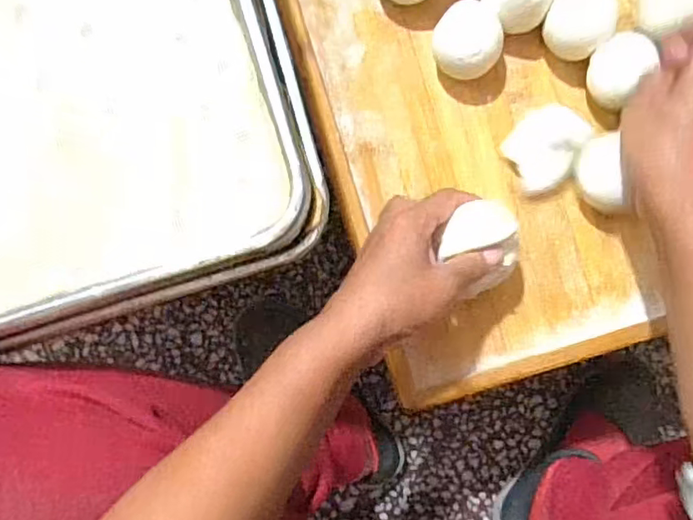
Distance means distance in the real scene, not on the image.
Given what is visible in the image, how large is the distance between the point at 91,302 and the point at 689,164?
0.356 metres

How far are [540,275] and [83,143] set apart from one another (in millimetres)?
323

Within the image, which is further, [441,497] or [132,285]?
[441,497]

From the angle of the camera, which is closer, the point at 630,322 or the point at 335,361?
the point at 335,361

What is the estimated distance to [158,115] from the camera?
364mm

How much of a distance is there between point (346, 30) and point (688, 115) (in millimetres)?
242

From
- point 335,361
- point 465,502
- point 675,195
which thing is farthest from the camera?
point 465,502

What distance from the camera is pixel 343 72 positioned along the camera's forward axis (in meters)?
0.451

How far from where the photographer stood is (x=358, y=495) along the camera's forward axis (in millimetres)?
647

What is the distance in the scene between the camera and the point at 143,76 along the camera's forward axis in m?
0.364

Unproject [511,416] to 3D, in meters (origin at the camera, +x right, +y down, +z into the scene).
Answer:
(0.195, 0.187, 0.653)

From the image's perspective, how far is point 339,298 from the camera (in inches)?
13.06

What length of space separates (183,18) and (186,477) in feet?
0.868

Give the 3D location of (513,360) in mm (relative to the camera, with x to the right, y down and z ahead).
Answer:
(126, 78, 422)

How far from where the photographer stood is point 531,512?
0.575 m

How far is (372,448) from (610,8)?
1.392 feet

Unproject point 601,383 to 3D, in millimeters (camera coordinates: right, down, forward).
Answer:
(293, 145, 637)

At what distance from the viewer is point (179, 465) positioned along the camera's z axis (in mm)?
278

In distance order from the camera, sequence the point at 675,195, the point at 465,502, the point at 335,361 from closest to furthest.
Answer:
1. the point at 335,361
2. the point at 675,195
3. the point at 465,502

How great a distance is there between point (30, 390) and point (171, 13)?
0.771 ft

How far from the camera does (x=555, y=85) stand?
1.478ft

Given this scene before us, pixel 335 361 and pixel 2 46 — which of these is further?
pixel 2 46

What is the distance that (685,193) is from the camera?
340 mm
